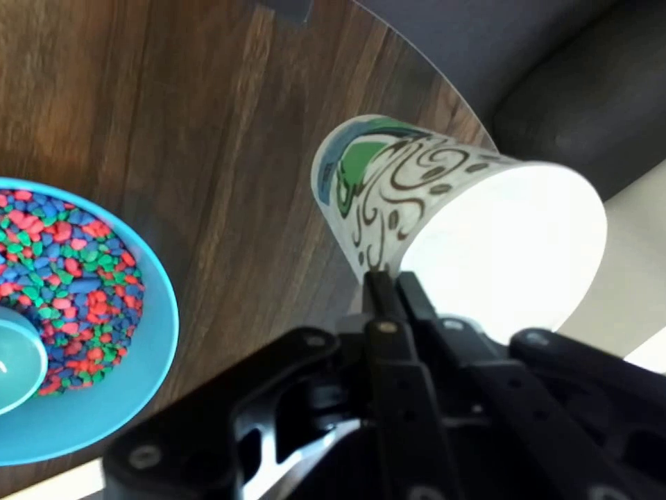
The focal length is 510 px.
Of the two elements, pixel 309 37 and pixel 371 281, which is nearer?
pixel 371 281

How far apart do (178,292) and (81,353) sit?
76mm

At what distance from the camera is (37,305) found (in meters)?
0.274

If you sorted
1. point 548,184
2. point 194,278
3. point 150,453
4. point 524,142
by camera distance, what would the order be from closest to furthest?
1. point 150,453
2. point 548,184
3. point 194,278
4. point 524,142

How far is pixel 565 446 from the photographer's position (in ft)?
0.264

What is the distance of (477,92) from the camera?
45.12 inches

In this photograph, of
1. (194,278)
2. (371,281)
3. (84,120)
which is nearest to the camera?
(371,281)

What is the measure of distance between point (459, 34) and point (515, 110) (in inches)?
8.49

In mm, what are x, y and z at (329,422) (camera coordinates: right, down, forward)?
(-1, 42, 124)

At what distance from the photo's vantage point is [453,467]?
0.246 feet

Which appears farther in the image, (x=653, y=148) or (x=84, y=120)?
(x=653, y=148)

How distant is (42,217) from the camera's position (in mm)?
259

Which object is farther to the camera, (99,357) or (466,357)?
(99,357)

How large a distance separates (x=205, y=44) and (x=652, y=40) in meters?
1.134

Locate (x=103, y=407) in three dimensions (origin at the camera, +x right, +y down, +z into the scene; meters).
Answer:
(-0.145, 0.100, 0.312)

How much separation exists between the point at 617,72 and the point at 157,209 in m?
1.105

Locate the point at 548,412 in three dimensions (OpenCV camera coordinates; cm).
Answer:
(3.7, 2.8, 9.2)

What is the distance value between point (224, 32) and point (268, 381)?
10.01 inches

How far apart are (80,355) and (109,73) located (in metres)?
0.172

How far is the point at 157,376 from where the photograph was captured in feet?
0.997

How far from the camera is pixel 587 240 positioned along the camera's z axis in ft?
0.654

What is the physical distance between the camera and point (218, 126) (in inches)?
12.53

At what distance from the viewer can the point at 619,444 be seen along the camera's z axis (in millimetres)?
107
